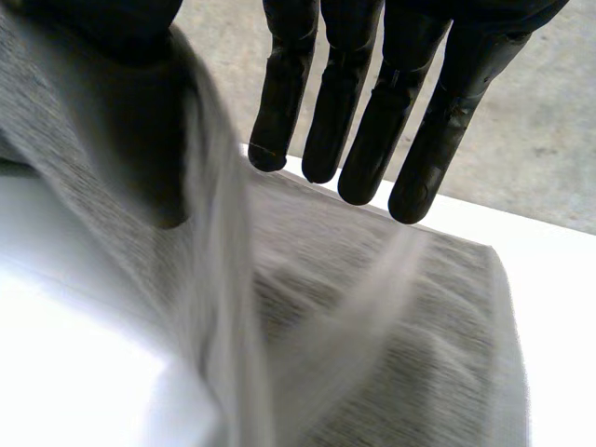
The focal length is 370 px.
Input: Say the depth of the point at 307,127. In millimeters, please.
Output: 687
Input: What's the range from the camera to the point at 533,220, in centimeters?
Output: 58.6
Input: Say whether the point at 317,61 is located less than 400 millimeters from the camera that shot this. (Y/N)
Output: N
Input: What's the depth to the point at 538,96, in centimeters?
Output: 55.3
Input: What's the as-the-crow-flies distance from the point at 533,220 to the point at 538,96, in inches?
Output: 7.6
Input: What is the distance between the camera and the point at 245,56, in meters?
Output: 0.687
